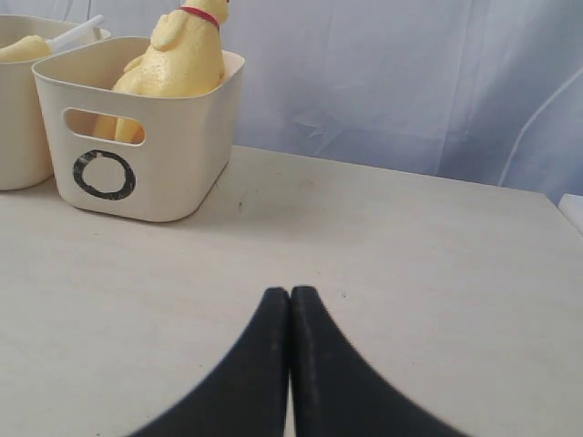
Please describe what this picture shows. The picture shows a pale tabletop with two cream-coloured bins at the upper left, one of which holds a yellow toy-like object with a red band, while a dark gripper extends in from the bottom edge.
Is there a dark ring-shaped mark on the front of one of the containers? Yes, there is.
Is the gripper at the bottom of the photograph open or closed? It appears closed.
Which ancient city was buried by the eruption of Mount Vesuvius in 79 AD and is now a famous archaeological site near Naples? Pompeii.
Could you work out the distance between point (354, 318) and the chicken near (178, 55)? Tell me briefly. roughly 30.5 centimeters
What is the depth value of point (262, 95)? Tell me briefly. Depth: 77.3 centimeters.
